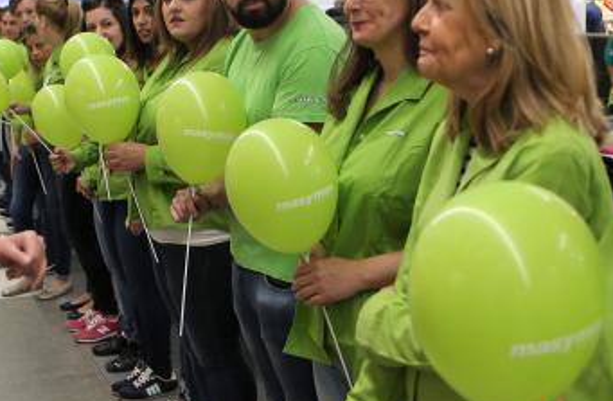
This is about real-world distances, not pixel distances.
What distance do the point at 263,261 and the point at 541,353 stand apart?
1642mm

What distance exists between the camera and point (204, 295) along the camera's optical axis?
3474 mm

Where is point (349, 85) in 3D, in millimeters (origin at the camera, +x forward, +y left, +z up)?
(2567, -96, 255)

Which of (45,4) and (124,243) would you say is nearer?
(124,243)

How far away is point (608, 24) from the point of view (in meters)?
15.4

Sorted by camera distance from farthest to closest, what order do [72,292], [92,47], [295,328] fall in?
1. [72,292]
2. [92,47]
3. [295,328]

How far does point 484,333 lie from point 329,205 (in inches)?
41.8

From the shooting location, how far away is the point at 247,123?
10.0 feet

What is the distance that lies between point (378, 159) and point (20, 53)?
4.58m

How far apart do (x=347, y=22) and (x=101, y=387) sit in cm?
293

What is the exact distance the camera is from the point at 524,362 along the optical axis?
127 cm

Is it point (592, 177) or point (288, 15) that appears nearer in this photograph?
point (592, 177)

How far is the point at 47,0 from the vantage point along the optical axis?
18.7ft

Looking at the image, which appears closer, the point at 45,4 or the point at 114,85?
the point at 114,85

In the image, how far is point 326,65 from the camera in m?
2.91

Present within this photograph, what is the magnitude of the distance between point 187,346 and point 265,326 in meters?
1.02

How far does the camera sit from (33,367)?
210 inches

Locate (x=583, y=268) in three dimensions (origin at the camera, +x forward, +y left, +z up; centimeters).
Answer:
(128, -31, -8)

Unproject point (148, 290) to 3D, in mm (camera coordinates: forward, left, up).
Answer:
(4641, 635, -362)

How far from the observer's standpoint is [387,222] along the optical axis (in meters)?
2.36

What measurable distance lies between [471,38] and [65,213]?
407 cm

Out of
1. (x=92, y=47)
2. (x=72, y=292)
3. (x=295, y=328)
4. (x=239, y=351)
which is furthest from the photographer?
(x=72, y=292)

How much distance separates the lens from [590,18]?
9.82m
